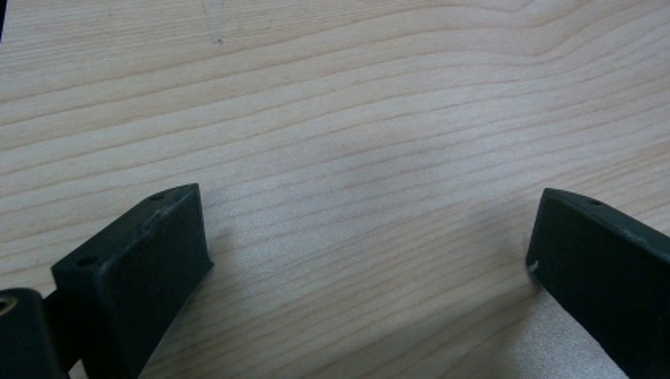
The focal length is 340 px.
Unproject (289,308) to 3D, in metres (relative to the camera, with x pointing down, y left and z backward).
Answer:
(0.032, 0.012, -0.091)

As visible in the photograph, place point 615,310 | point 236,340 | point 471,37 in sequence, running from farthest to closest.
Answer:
point 471,37 → point 236,340 → point 615,310

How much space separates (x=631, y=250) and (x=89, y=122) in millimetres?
152

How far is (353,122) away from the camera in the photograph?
0.384ft

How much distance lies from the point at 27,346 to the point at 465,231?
97mm

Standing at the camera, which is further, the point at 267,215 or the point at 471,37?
the point at 471,37

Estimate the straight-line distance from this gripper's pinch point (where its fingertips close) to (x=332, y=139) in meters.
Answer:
0.026

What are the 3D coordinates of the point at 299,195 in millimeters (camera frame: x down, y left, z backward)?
(2, 11, -105)

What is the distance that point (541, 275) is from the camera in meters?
0.089

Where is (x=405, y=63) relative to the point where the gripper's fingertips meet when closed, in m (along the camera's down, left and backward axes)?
(-0.055, -0.017, -0.015)

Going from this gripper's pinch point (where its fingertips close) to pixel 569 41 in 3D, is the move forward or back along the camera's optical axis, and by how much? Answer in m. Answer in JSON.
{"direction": "forward", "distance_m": 0.021}

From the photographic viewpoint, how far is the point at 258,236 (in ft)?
0.327

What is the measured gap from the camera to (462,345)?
88mm

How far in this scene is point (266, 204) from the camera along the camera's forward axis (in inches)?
4.09

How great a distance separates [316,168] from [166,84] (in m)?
0.065

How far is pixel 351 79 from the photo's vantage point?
0.125m

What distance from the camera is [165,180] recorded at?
10.7 centimetres

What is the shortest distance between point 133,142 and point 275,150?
0.047 metres

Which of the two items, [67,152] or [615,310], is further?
[67,152]

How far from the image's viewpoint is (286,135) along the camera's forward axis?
11.4cm

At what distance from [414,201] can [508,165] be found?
0.112ft

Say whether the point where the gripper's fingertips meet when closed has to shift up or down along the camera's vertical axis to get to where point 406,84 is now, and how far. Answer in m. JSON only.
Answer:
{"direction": "up", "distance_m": 0.046}

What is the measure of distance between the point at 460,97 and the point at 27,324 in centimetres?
12.6

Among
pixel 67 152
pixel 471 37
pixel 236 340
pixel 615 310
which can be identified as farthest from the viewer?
pixel 471 37

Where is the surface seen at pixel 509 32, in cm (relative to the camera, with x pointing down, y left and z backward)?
(-6.3, -7.0, -13.6)

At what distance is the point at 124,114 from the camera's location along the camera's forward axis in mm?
117
